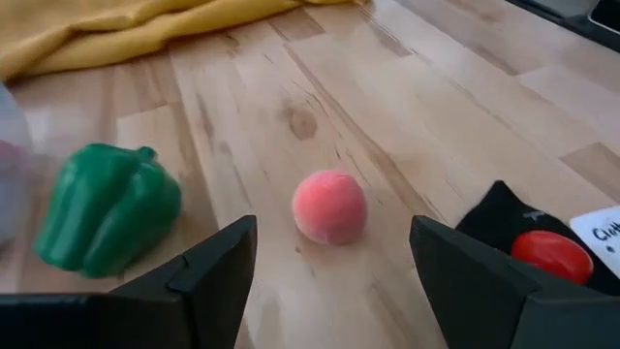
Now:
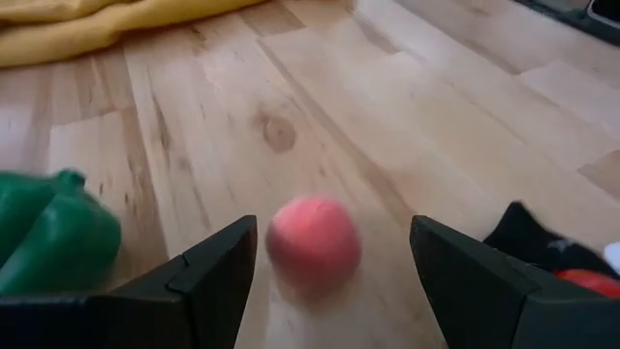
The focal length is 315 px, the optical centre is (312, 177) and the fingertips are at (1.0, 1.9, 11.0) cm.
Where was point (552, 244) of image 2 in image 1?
[527, 214]
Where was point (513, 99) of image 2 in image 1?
[510, 97]
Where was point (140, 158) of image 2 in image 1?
[189, 143]
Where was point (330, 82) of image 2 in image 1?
[347, 82]
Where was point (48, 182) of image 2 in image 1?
[134, 154]
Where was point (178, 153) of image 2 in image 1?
[219, 139]
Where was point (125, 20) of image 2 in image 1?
[172, 28]
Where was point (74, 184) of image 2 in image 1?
[151, 156]
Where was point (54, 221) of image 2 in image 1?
[141, 181]
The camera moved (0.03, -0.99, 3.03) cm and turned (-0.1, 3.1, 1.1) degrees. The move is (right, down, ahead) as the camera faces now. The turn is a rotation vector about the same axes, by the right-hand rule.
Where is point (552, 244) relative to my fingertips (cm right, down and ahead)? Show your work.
Match in image 1: (527, 214)
Lens distortion: small
Corrected for the turn = (527, 214) rotated by (0.1, -3.1, -1.1) degrees = (503, 208)
Disparity in x = 503 − 552 = -49 px
Pixels from centre = 503 − 312 = 191 px
Depth = (focal length × move right − pixels from centre × move ahead) ÷ disparity = (315 × 0.03 − 191 × 3.03) ÷ (-49) = (9.45 − 578.73) ÷ (-49) = -569.28 ÷ (-49) = 11.6 cm
Right of the camera ≈ 9.0 cm
Down from the camera ≈ 2.5 cm
From the fingertips = (right, down, depth) − fingertips = (9.0, 2.5, 11.6) − (1.0, 1.9, 11.0) = (8.0, 0.6, 0.6) cm
Is that point where the fingertips would close? no
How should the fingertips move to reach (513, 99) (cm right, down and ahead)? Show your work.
Match in image 1: (510, 97)
Lens distortion: small
Corrected for the turn = (510, 97) rotated by (0.1, -3.1, -1.1) degrees = (486, 95)
Disparity in x = 486 − 513 = -27 px
Pixels from centre = 486 − 312 = 174 px
Depth = (focal length × move right − pixels from centre × move ahead) ÷ disparity = (315 × 0.03 − 174 × 3.03) ÷ (-27) = (9.45 − 527.22) ÷ (-27) = -517.77 ÷ (-27) = 19.2 cm
Right of the camera ≈ 12.5 cm
Down from the camera ≈ -4.8 cm
From the fingertips = (right, down, depth) − fingertips = (12.5, -4.8, 19.2) − (1.0, 1.9, 11.0) = (11.5, -6.7, 8.2) cm
Is that point where the fingertips would close? no
